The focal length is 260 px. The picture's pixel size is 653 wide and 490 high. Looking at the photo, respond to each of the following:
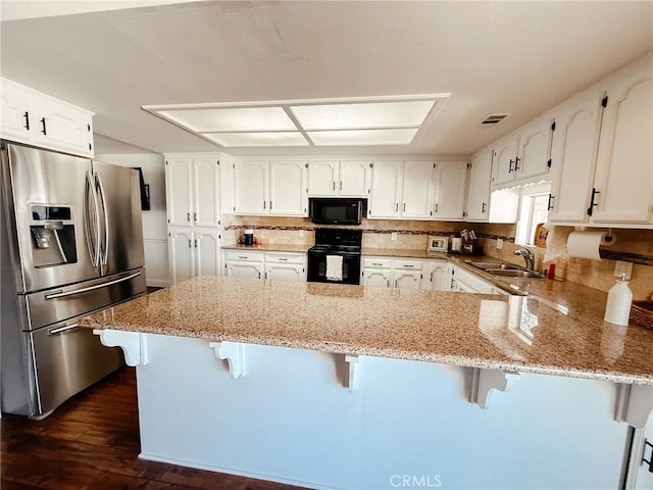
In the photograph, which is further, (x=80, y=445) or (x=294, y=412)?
(x=80, y=445)

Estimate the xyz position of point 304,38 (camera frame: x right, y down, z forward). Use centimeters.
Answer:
(-10, -94, 118)

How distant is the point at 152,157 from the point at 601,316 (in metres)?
5.29

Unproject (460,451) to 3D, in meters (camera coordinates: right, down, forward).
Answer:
(0.59, 0.91, 1.14)

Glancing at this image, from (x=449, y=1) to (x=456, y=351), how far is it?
126 cm

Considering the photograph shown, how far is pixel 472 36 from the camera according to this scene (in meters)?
1.14

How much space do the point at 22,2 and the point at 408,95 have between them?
1.91 metres

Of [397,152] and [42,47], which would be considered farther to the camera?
[397,152]

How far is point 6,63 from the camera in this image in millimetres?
1439

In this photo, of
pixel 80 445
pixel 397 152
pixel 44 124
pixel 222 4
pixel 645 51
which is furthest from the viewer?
pixel 397 152

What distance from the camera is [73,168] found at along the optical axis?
1745mm

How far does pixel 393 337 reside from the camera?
934 millimetres

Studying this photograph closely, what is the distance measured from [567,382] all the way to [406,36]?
5.25ft

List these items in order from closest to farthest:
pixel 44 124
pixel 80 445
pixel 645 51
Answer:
1. pixel 645 51
2. pixel 80 445
3. pixel 44 124

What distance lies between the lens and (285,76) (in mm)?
1513

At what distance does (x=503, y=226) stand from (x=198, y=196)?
3894 millimetres

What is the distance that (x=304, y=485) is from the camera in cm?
127

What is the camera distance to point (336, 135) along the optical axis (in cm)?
269

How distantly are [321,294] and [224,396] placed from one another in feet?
2.24

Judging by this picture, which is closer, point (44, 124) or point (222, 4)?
point (222, 4)

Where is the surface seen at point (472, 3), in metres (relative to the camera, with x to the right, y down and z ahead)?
(0.55, -0.90, 0.97)

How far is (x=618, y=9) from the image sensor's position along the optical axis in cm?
98

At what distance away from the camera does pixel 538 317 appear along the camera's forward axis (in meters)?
1.19
